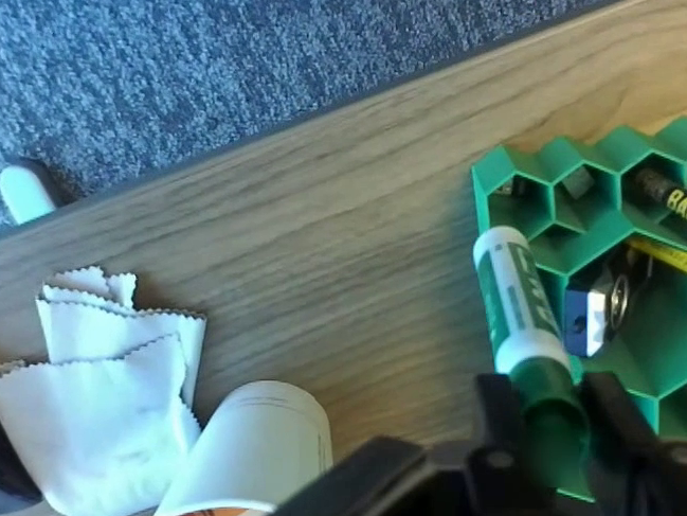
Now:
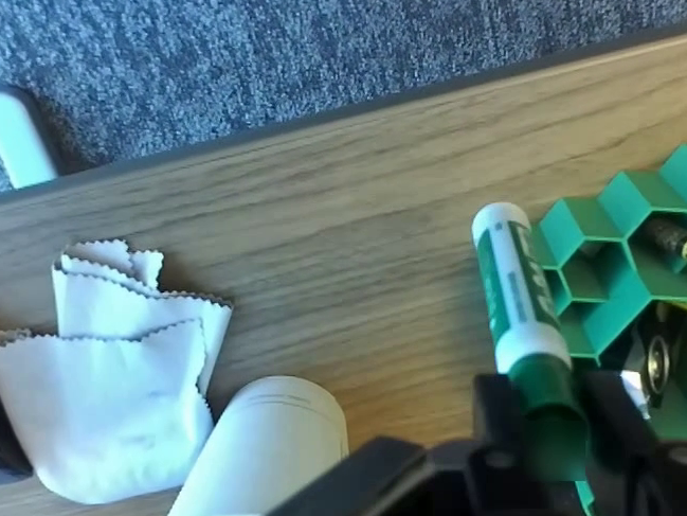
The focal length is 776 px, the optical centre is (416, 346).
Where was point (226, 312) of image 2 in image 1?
[200, 324]
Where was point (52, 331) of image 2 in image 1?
[44, 359]
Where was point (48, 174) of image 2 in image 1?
hidden
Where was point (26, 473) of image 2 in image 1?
[36, 497]
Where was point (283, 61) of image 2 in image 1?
[274, 105]
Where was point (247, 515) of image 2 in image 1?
[218, 500]
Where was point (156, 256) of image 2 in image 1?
[129, 278]
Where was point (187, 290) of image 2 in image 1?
[162, 307]
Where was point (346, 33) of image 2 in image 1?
[332, 71]
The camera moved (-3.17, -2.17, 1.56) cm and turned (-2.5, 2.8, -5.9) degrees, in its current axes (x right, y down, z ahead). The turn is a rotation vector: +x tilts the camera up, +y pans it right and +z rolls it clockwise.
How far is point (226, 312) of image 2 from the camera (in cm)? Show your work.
Match in image 1: (200, 324)
Lens distortion: small
With the camera's turn undone = (200, 324) rotated by (2.5, -2.8, 5.9) degrees = (163, 265)
Shift in x = 163 − 226 = -63 px
Pixels from centre = 163 − 416 = -253 px
Depth = (focal length × move right − pixels from centre × move ahead) ÷ shift = (776 × (-3.17) − (-253) × 1.56) ÷ (-63) = (-2459.92 − (-394.68)) ÷ (-63) = -2065.24 ÷ (-63) = 32.8 cm
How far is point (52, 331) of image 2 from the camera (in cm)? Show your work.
Match in image 1: (44, 359)
Lens distortion: small
With the camera's turn undone = (44, 359) rotated by (2.5, -2.8, 5.9) degrees = (-2, 284)
Shift in x = -2 − 52 = -54 px
Pixels from centre = -2 − 416 = -418 px
Depth = (focal length × move right − pixels from centre × move ahead) ÷ shift = (776 × (-3.17) − (-418) × 1.56) ÷ (-54) = (-2459.92 − (-652.08)) ÷ (-54) = -1807.84 ÷ (-54) = 33.5 cm
